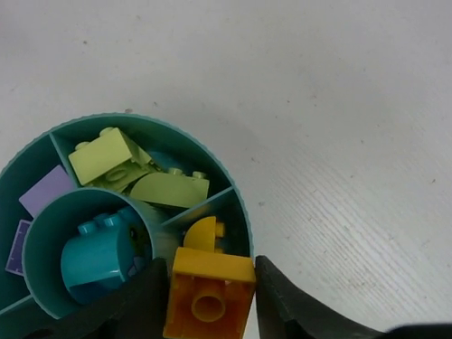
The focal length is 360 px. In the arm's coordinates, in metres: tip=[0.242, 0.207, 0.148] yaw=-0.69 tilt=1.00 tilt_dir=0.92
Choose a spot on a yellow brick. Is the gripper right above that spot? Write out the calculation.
Yellow brick: at (210, 312)
Spot straight below the gripper: (210, 265)
Offset right in the image ≈ 0.000 m
Offset up in the image ≈ -0.018 m
Image right, in the arm's axes = (cos(yaw), sin(yaw)) = (cos(-0.69), sin(-0.69)) = (0.771, -0.637)
Image up, in the arm's axes = (-sin(yaw), cos(yaw)) = (0.637, 0.771)
Move = offset right * image right + offset up * image up = 0.000 * (0.771, -0.637) + (-0.018) * (0.637, 0.771) = (-0.011, -0.014) m
Goal = tip + move = (0.242, 0.207) + (-0.011, -0.014) = (0.231, 0.193) m
Length of the move = sqrt((-0.011)^2 + (-0.014)^2) = 0.018 m
Lined up (within 0.02 m)? 0.018 < 0.02, so yes
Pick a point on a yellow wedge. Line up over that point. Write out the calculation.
Yellow wedge: at (202, 235)
Spot straight below the gripper: (210, 265)
Offset right in the image ≈ -0.010 m
Offset up in the image ≈ 0.017 m
Image right, in the arm's axes = (cos(yaw), sin(yaw)) = (cos(-0.69), sin(-0.69)) = (0.771, -0.637)
Image up, in the arm's axes = (-sin(yaw), cos(yaw)) = (0.637, 0.771)
Move = offset right * image right + offset up * image up = -0.010 * (0.771, -0.637) + 0.017 * (0.637, 0.771) = (0.003, 0.019) m
Goal = tip + move = (0.242, 0.207) + (0.003, 0.019) = (0.245, 0.226) m
Length of the move = sqrt(0.003^2 + 0.019^2) = 0.019 m
Lined up already (within 0.02 m)? 0.019 < 0.02, so yes
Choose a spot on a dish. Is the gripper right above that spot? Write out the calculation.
Dish: at (0, 194)
Spot straight below the gripper: (210, 265)
Offset right in the image ≈ -0.119 m
Offset up in the image ≈ 0.039 m
Image right, in the arm's axes = (cos(yaw), sin(yaw)) = (cos(-0.69), sin(-0.69)) = (0.771, -0.637)
Image up, in the arm's axes = (-sin(yaw), cos(yaw)) = (0.637, 0.771)
Move = offset right * image right + offset up * image up = -0.119 * (0.771, -0.637) + 0.039 * (0.637, 0.771) = (-0.067, 0.106) m
Goal = tip + move = (0.242, 0.207) + (-0.067, 0.106) = (0.175, 0.313) m
Length of the move = sqrt((-0.067)^2 + 0.106^2) = 0.125 m
Lined up (within 0.02 m)? 0.125 >= 0.02, so no
